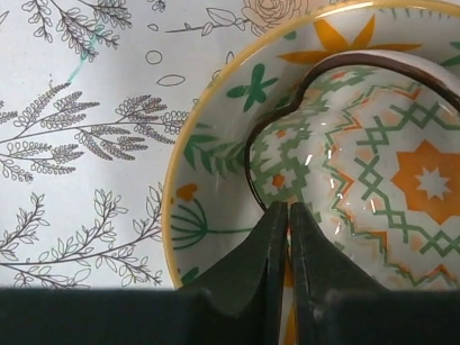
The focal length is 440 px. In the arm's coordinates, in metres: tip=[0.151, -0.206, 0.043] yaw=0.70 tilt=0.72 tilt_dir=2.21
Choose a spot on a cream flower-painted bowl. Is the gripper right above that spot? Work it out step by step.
Cream flower-painted bowl: at (210, 211)
Spot straight below the gripper: (282, 189)
Error right in the picture ≈ -0.023 m
Error up in the picture ≈ 0.005 m, after correcting for the viewing angle (in raw pixels, the point is below the landing spot)
Picture right, in the arm's axes = (cos(yaw), sin(yaw)) = (cos(0.70), sin(0.70)) = (0.765, 0.644)
Picture up, in the arm's axes = (-sin(yaw), cos(yaw)) = (-0.644, 0.765)
Move = error right × picture right + error up × picture up = -0.023 × (0.765, 0.644) + 0.005 × (-0.644, 0.765) = (-0.021, -0.011) m
Goal = tip + move = (0.151, -0.206) + (-0.021, -0.011) = (0.130, -0.217) m
Length of the move = √((-0.021)² + (-0.011)²) = 0.024 m
Lined up (within 0.02 m)? 0.024 ≥ 0.02, so no
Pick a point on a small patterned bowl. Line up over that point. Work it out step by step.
Small patterned bowl: at (418, 217)
Spot straight below the gripper: (282, 189)
Error right in the picture ≈ 0.046 m
Error up in the picture ≈ -0.002 m
Picture right, in the arm's axes = (cos(yaw), sin(yaw)) = (cos(0.70), sin(0.70)) = (0.765, 0.644)
Picture up, in the arm's axes = (-sin(yaw), cos(yaw)) = (-0.644, 0.765)
Move = error right × picture right + error up × picture up = 0.046 × (0.765, 0.644) + (-0.002) × (-0.644, 0.765) = (0.036, 0.028) m
Goal = tip + move = (0.151, -0.206) + (0.036, 0.028) = (0.187, -0.178) m
Length of the move = √(0.036² + 0.028²) = 0.046 m
Already lined up (within 0.02 m)? 0.046 ≥ 0.02, so no
